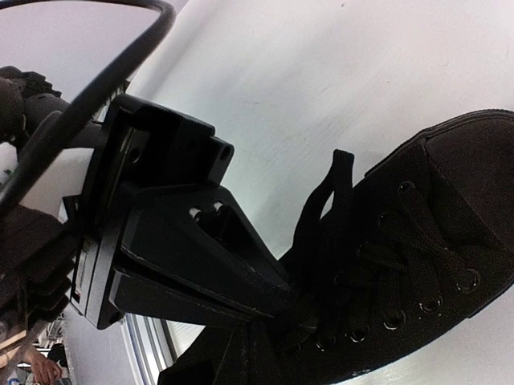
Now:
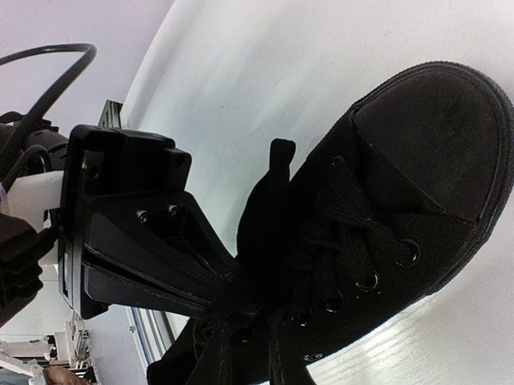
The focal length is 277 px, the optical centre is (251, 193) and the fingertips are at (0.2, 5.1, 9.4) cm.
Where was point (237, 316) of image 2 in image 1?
[296, 329]
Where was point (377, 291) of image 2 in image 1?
[437, 313]
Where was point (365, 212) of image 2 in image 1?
[439, 241]
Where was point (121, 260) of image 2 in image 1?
[172, 269]
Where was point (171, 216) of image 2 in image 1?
[216, 216]
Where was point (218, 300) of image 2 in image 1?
[283, 315]
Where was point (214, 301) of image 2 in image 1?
[279, 315]
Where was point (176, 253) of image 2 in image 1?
[238, 262]
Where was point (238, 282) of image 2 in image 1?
[303, 297]
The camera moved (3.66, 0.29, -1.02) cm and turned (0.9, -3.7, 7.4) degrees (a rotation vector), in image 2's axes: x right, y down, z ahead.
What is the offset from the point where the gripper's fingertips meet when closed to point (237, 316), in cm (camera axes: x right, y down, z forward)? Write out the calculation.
Match in image 1: (296, 329)
Lens distortion: large, but it has little effect on this depth
Without the rotation = (296, 329) rotated by (-0.9, 3.7, -7.4) degrees = (333, 328)
Disparity in x = 333 - 237 = 96 px
Pixels from centre = 333 - 251 = 82 px
Depth = (focal length × move right - pixels from centre × move ahead) / disparity = (277 × 3.66 - 82 × (-1.02)) / 96 = (1013.82 - (-83.64)) / 96 = 1097.46 / 96 = 11.4 cm
Right of the camera ≈ -0.6 cm
Down from the camera ≈ 5.4 cm
Offset = (right, down, depth) - fingertips = (-0.6, 5.4, 11.4) - (0.2, 5.1, 9.4) = (-0.8, 0.3, 2.0) cm
Is that point where the fingertips would close? no
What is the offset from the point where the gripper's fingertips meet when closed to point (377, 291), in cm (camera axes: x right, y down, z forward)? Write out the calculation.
Match in image 1: (437, 313)
Lens distortion: too large to triangulate
Depth ≈ 8.6 cm
Right of the camera ≈ 4.4 cm
Down from the camera ≈ 3.5 cm
Offset = (right, down, depth) - fingertips = (4.4, 3.5, 8.6) - (0.2, 5.1, 9.4) = (4.2, -1.6, -0.8) cm
Is that point where the fingertips would close? maybe
